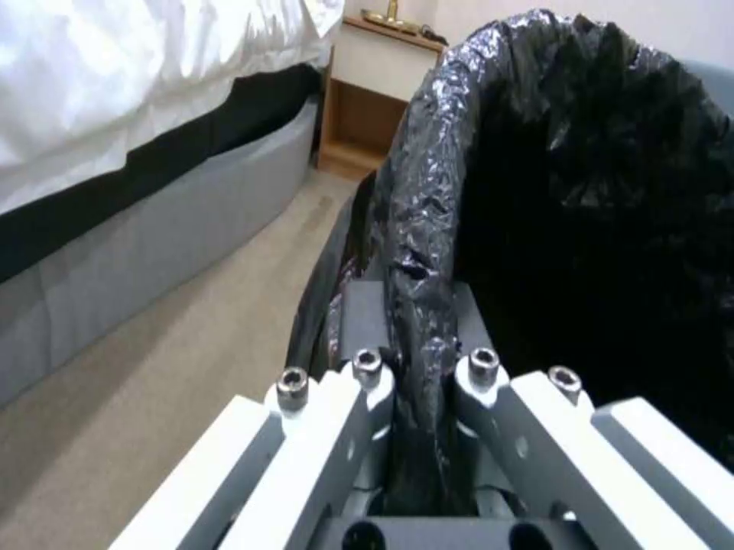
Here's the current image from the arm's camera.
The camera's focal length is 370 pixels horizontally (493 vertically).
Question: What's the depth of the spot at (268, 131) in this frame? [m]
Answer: Around 1.08 meters.

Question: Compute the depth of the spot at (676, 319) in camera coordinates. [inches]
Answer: Maybe 8 inches.

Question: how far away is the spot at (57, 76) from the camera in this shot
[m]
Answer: Depth: 0.36 meters.

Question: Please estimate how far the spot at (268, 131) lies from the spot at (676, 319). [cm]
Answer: Roughly 104 centimeters.

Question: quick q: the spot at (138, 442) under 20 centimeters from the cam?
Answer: No

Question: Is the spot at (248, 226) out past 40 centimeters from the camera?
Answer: Yes

